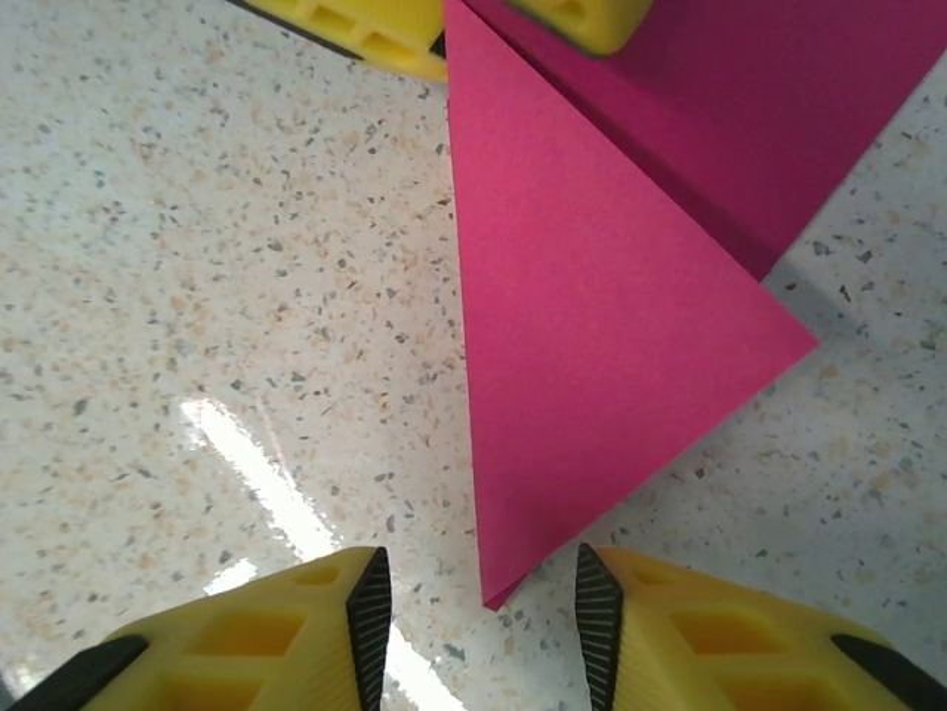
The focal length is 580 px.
Fingertips to the pink paper at pixel (626, 296), what's the distance?
=> 7 cm
